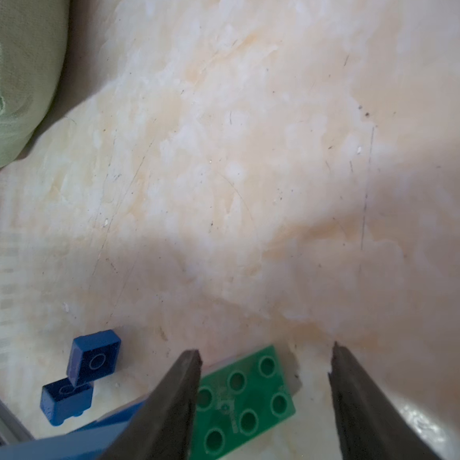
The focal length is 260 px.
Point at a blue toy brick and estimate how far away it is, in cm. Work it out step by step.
Pixel: (95, 349)
Edges: (88, 335), (99, 378)
Span in the image = sqrt((99 - 88)^2 + (378 - 335)^2) = 44 px
Physical span: about 3.8 cm
Depth = focal length * physical span / span in the image = 260 * 3.8 / 44 = 22.5 cm
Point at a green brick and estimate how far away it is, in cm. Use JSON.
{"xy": [234, 403], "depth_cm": 12.8}
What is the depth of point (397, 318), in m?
0.122
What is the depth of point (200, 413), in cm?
12.2
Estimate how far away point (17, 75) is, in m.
0.235
